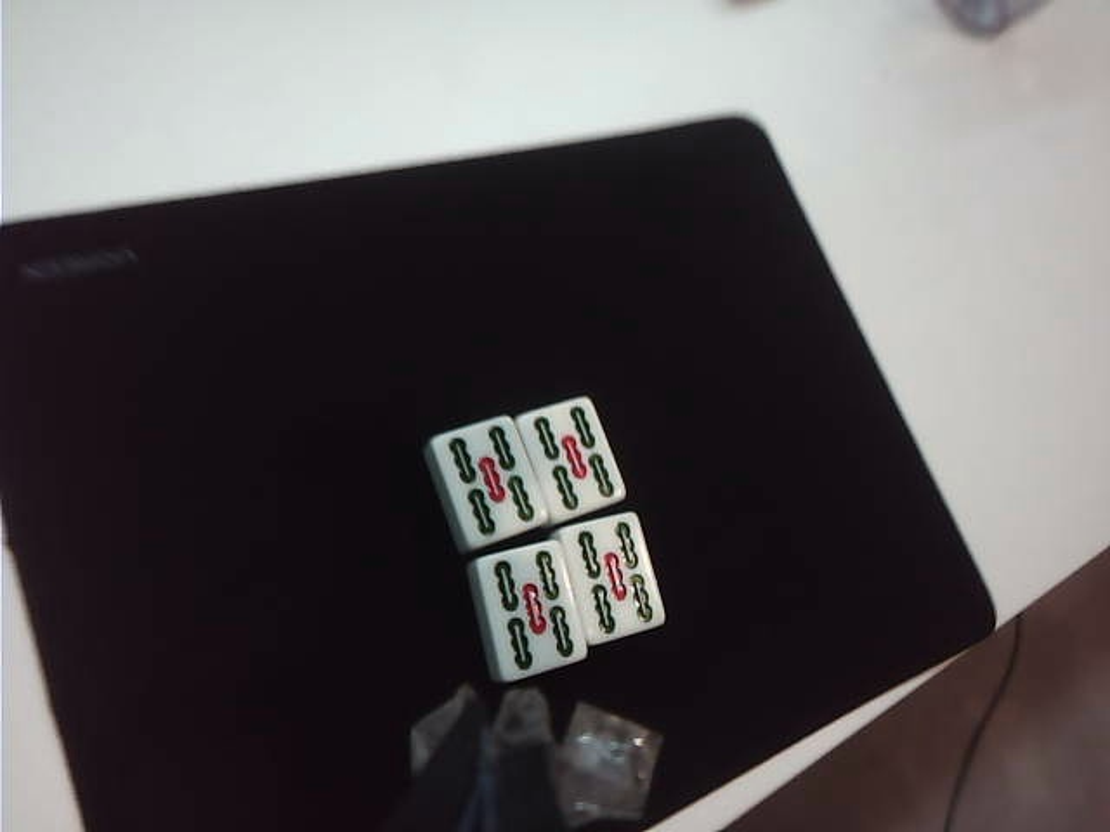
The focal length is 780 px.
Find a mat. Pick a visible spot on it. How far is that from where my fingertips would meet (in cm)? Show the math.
Where the fingertips would meet: at (492, 733), depth ≈ 9.5 cm
Mat: at (226, 520), depth ≈ 27.7 cm
Ahead = object depth - fingertip depth = 27.7 - 9.5 = 18.2 cm
Right of the fingertips ≈ -11.1 cm
Down from the fingertips ≈ -0.2 cm
Distance = √(ahead² + right² + down²) = √(18.2² + (-11.1)² + (-0.2)²) = 21.3 cm
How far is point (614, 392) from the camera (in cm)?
34.4
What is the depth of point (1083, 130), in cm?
52.4
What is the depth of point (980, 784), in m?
1.19
